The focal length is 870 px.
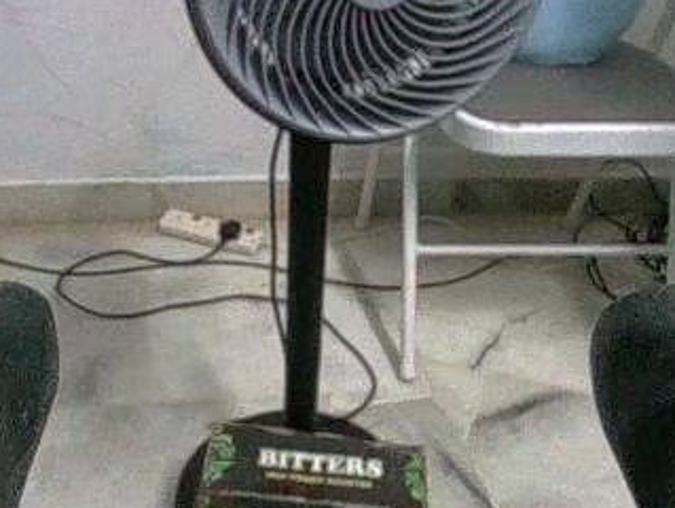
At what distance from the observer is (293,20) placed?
585 millimetres

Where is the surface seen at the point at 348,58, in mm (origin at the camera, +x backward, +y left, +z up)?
(-606, -6, 137)

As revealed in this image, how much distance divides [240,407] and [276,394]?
5.3 centimetres

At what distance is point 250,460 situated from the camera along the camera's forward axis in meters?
0.85

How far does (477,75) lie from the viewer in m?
0.63

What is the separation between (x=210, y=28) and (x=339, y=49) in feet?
0.30

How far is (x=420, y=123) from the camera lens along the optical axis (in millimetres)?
631

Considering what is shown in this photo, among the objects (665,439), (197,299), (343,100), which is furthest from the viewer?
(197,299)

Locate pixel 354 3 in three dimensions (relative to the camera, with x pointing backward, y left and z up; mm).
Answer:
(-585, -10, 169)

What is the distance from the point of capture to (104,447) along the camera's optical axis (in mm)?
1021

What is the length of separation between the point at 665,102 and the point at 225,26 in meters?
0.72

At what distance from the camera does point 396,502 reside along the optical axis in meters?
0.84

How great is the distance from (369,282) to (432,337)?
14.8 centimetres

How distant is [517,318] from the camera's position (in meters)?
1.32

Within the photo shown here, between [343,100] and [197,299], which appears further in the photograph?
[197,299]

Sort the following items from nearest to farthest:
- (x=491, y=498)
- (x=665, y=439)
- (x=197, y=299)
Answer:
(x=665, y=439)
(x=491, y=498)
(x=197, y=299)

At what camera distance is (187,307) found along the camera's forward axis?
124.7 centimetres

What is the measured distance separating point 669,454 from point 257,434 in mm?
816

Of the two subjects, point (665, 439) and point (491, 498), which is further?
point (491, 498)

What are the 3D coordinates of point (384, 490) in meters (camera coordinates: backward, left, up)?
(-0.846, -0.045, -0.233)

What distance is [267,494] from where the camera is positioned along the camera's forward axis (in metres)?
0.83

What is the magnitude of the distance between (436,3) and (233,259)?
805mm
